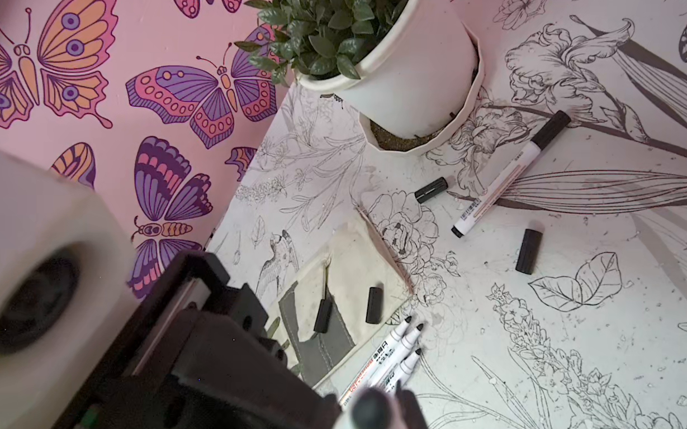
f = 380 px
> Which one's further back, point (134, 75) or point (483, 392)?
point (134, 75)
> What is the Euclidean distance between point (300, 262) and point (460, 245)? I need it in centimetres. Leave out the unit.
23
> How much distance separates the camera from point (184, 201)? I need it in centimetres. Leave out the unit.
73
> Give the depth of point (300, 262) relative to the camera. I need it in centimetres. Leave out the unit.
51
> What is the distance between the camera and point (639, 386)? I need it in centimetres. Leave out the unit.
24
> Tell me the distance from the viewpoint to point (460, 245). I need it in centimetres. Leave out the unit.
36
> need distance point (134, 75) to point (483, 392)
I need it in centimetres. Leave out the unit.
63
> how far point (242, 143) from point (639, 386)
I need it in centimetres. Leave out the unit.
67
